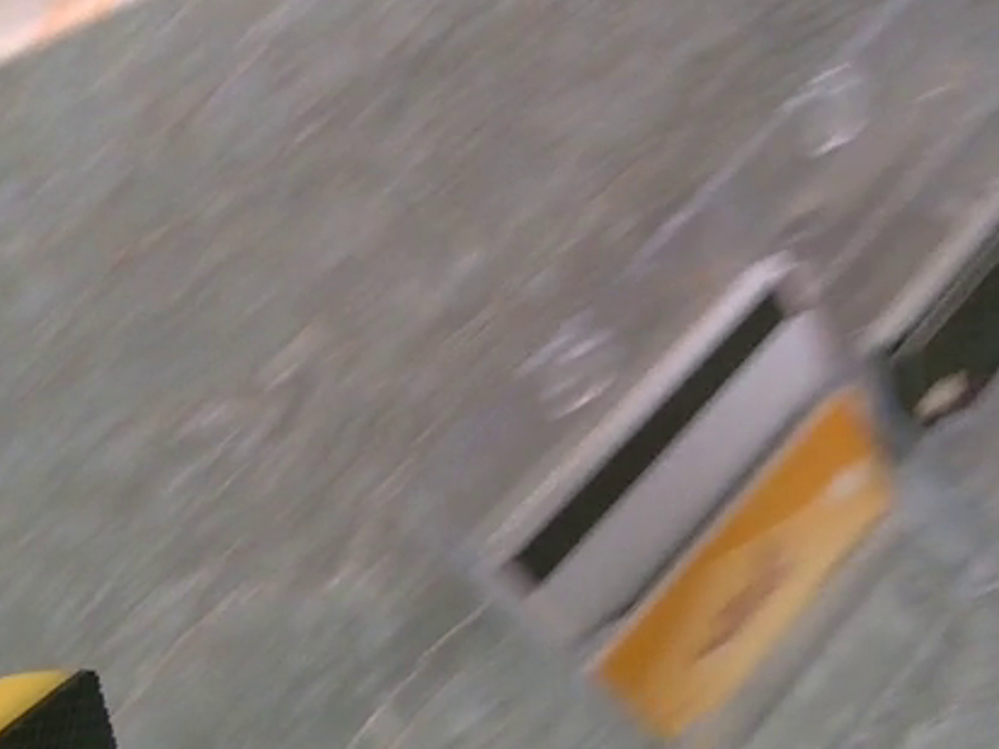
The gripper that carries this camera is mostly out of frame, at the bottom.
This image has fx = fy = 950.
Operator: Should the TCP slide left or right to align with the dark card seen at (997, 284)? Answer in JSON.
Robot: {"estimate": "right"}
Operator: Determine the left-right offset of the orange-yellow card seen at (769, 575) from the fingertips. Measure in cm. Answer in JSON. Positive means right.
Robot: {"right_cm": 4.7}
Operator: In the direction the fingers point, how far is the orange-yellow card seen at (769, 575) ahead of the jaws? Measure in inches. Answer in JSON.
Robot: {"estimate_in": 4.3}
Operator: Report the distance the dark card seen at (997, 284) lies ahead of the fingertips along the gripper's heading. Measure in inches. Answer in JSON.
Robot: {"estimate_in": 6.0}
